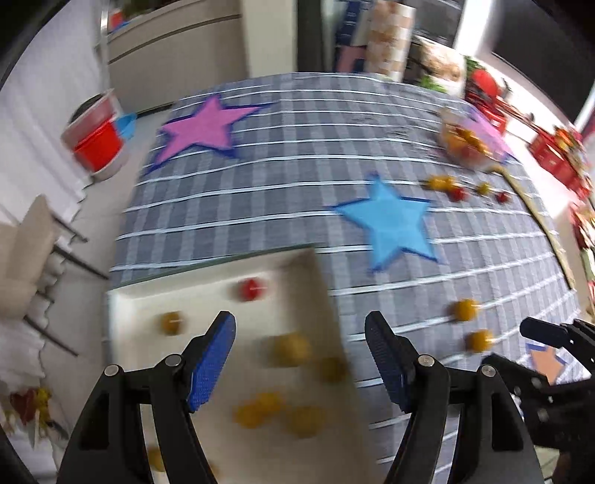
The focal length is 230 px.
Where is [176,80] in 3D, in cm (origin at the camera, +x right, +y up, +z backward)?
(-86.7, 121.4, -109.1)

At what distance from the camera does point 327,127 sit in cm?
30.5

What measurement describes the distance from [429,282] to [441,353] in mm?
74

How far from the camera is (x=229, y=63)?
1.039 m

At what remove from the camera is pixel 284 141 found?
29.0 centimetres

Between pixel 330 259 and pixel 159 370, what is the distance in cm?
17.7

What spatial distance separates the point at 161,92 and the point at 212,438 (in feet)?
6.357

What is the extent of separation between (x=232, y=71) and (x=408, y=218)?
1.534 m

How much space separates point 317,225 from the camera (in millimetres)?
233

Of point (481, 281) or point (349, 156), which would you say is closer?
point (481, 281)

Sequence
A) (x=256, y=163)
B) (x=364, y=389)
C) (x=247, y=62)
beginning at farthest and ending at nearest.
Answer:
(x=247, y=62) → (x=256, y=163) → (x=364, y=389)

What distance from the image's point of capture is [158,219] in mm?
237

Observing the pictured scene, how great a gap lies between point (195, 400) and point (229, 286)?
0.479 feet

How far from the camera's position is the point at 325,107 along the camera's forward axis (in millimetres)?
333

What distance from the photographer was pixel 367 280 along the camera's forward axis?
209 mm

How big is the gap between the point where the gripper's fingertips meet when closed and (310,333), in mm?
65

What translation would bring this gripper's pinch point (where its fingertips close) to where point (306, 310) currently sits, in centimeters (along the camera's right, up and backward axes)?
(0.6, -1.4, -6.4)

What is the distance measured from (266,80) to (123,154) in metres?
1.261

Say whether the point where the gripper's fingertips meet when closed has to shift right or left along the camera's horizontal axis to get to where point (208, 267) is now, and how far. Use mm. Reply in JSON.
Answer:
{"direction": "left", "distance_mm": 76}

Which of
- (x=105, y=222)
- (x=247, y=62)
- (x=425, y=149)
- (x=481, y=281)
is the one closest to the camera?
(x=481, y=281)

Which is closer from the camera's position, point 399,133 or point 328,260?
point 328,260

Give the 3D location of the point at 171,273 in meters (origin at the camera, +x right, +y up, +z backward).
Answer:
(-0.111, -0.017, -0.176)

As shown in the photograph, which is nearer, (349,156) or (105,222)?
(349,156)

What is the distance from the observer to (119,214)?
2.984 ft

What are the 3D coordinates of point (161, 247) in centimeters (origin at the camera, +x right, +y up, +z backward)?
(-15.5, 0.8, -22.3)

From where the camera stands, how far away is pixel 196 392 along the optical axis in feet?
0.210

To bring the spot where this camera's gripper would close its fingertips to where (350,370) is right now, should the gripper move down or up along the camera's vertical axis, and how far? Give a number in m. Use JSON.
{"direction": "down", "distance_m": 0.054}
